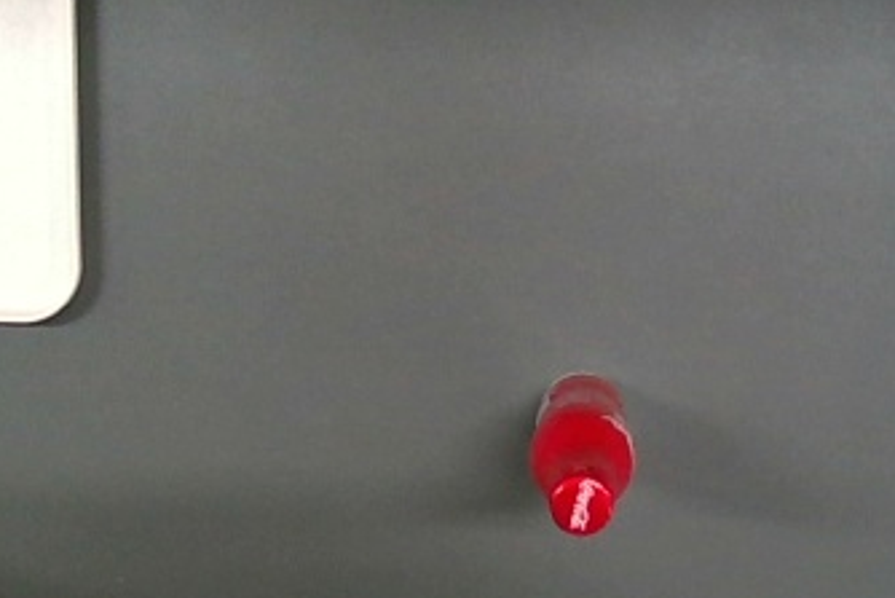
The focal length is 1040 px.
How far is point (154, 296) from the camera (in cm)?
61.9
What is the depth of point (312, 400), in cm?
62.4
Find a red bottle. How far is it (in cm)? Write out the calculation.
Location: (580, 449)
Edge pixels: (531, 454), (633, 454)
Span in pixels = 633 − 531 = 102 px
Actual span ≈ 4.9 cm
Depth = focal length × actual span / span in pixels = 1040 × 4.9 / 102 = 50.0 cm
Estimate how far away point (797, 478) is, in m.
0.62
